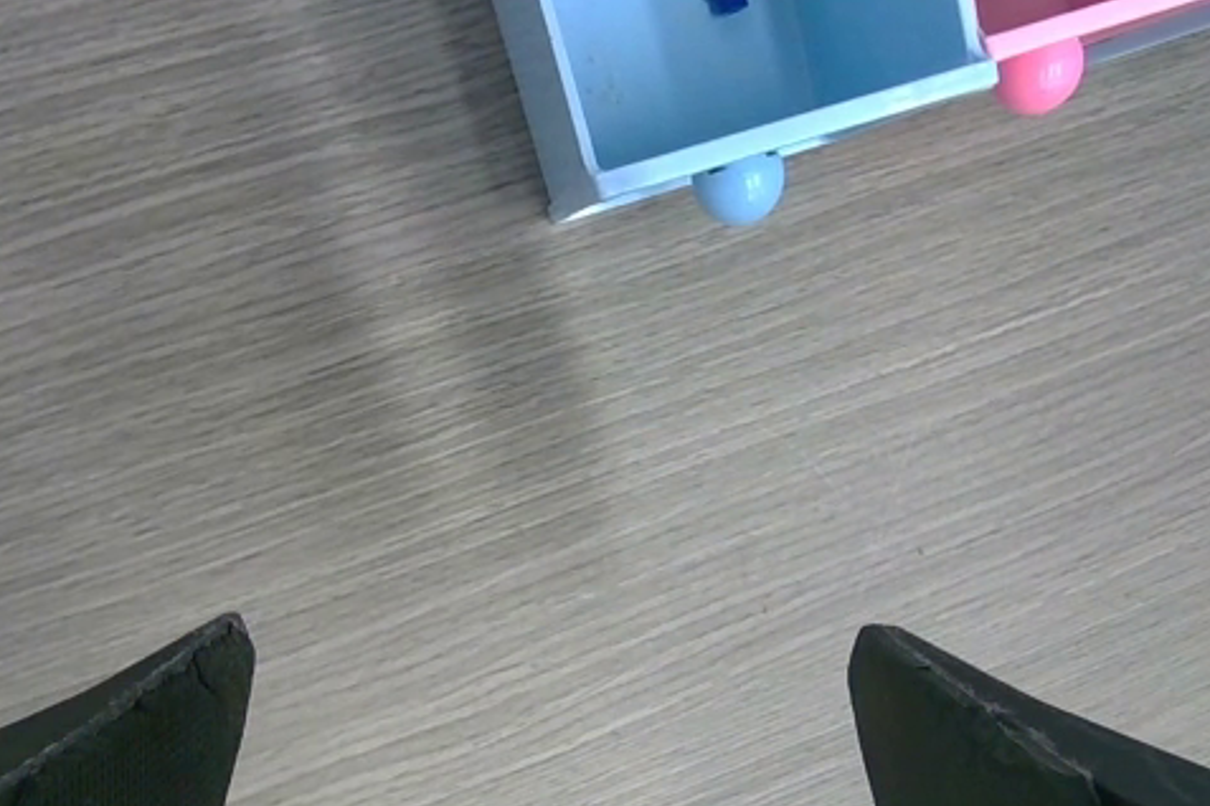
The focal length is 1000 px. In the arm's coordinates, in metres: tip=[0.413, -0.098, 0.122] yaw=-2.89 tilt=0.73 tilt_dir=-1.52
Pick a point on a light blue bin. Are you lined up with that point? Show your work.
Light blue bin: pixel (650, 92)
Spot straight below the gripper: (491, 518)
Offset right in the image ≈ 0.039 m
Offset up in the image ≈ 0.103 m
Image right, in the arm's axes = (cos(yaw), sin(yaw)) = (cos(-2.89), sin(-2.89)) = (-0.969, -0.249)
Image up, in the arm's axes = (-sin(yaw), cos(yaw)) = (0.249, -0.969)
Move = offset right × image right + offset up × image up = 0.039 × (-0.969, -0.249) + 0.103 × (0.249, -0.969) = (-0.012, -0.110) m
Goal = tip + move = (0.413, -0.098) + (-0.012, -0.110) = (0.401, -0.208) m
Length of the move = √((-0.012)² + (-0.110)²) = 0.111 m
Lined up (within 0.02 m)? 0.111 ≥ 0.02, so no
